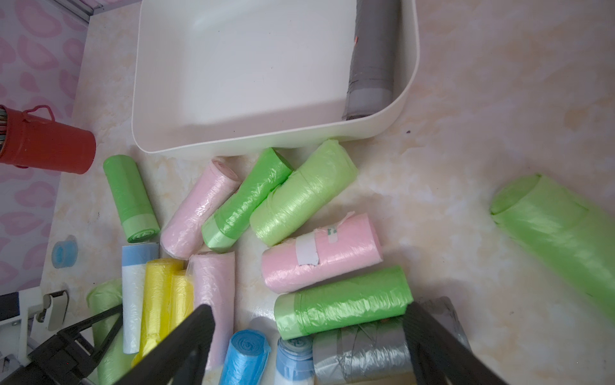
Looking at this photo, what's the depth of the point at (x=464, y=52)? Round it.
It's 9 inches away.
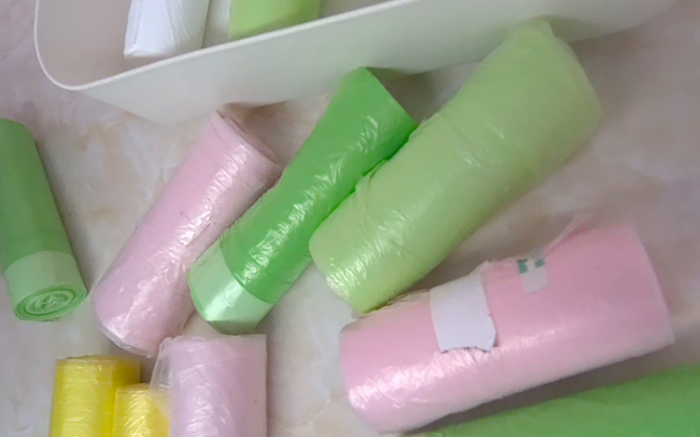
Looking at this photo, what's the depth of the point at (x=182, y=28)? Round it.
It's 13 inches away.
